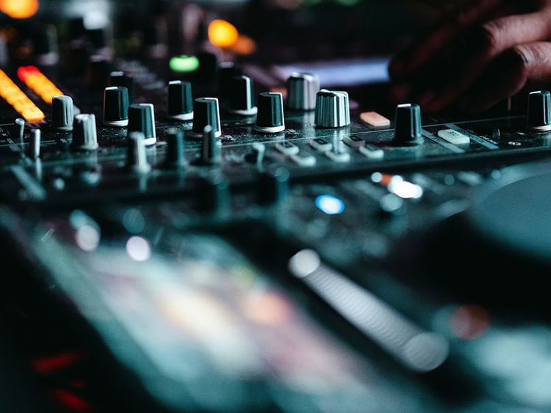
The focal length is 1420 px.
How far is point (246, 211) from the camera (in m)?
0.564
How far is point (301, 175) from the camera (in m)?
0.602
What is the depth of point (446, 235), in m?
0.531
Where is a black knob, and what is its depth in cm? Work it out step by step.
Position in the image: (408, 125)
Edge pixels: (407, 145), (408, 104)
Size in the image = sqrt((408 - 407)^2 + (145 - 104)^2) = 41 px
Actual size ≈ 1.9 cm
Distance = focal length * actual size / size in the image = 1420 * 1.9 / 41 = 65.8 cm
